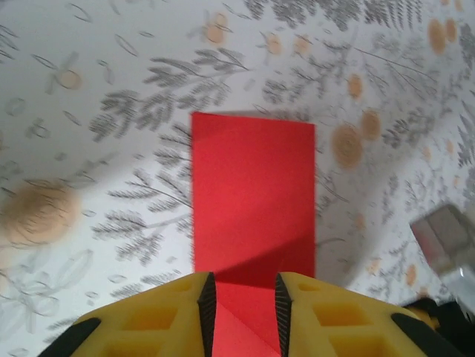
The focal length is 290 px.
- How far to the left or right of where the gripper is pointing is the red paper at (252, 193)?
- 0.6 cm to the right.
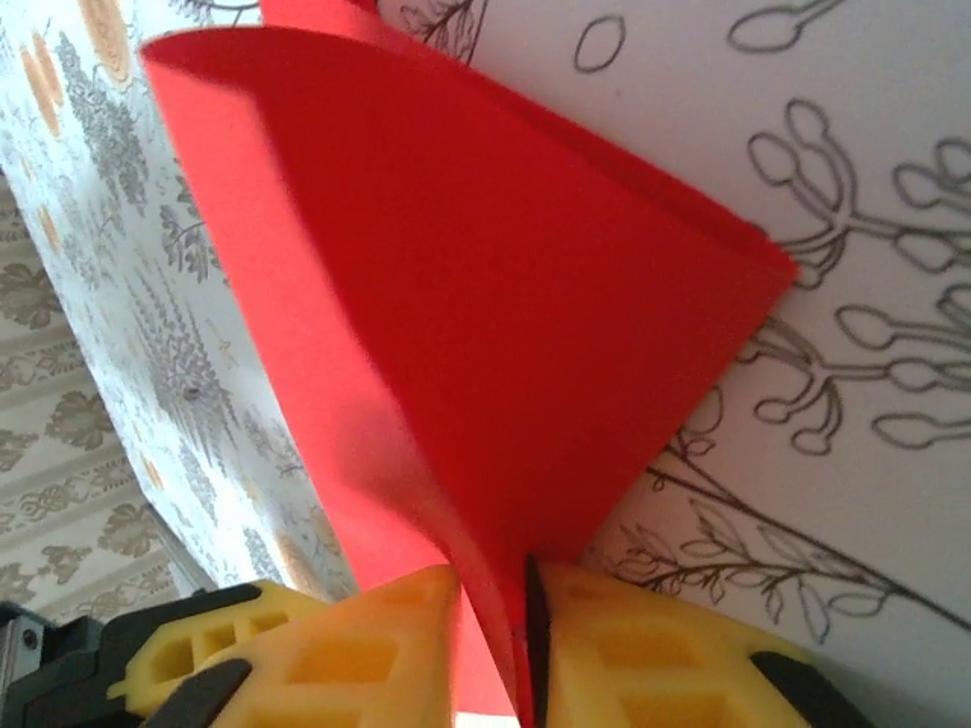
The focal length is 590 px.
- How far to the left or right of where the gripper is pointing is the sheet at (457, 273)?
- 0.5 cm to the left.
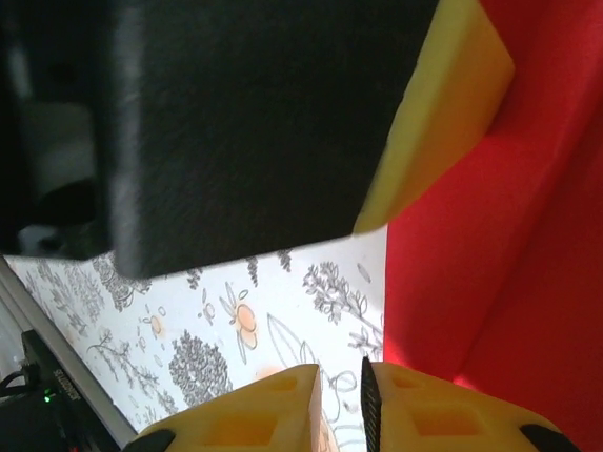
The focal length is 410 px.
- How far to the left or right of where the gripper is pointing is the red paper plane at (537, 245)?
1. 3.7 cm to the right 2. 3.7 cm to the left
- 1. 3.7 cm to the right
